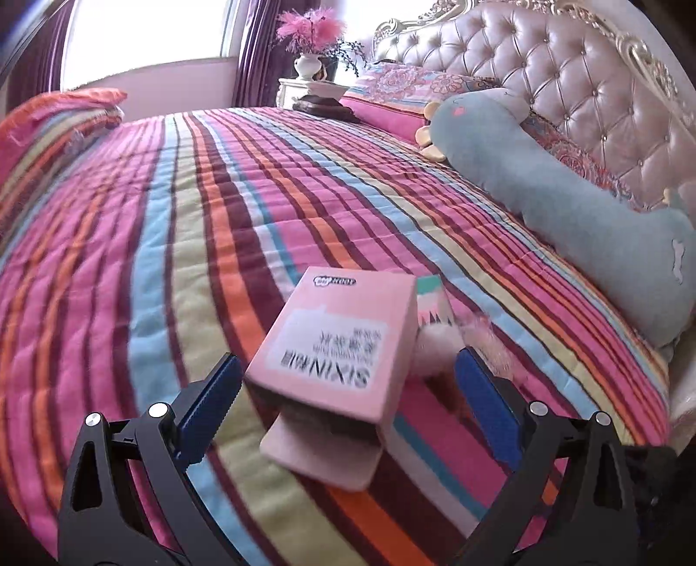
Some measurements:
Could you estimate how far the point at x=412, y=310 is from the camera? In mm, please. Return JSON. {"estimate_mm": 124}
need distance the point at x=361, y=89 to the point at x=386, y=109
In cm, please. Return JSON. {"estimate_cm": 25.5}
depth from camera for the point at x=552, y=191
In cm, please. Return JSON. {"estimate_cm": 42.1}
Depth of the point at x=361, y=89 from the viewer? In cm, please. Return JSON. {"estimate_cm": 97.7}
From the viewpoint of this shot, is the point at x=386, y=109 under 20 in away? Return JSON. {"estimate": false}
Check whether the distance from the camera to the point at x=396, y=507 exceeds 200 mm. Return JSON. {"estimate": false}
